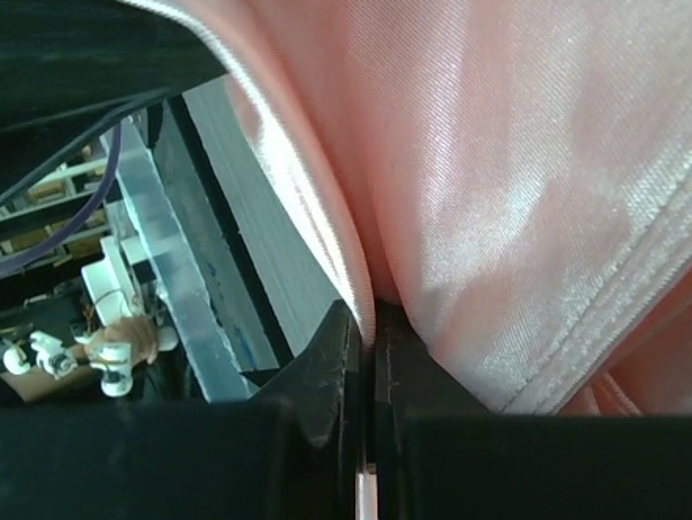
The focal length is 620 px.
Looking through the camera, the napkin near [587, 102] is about seventy-six millimetres away.
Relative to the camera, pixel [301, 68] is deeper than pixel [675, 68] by sixty-six millimetres.
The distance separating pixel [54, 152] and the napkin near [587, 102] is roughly one hundred three millimetres.
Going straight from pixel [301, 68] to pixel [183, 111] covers two hundred twenty-six millimetres.
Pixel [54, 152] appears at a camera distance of one hundred twenty-six millimetres.
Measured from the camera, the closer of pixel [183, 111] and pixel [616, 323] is pixel [616, 323].
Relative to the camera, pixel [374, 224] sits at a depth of one hundred thirty-five millimetres.
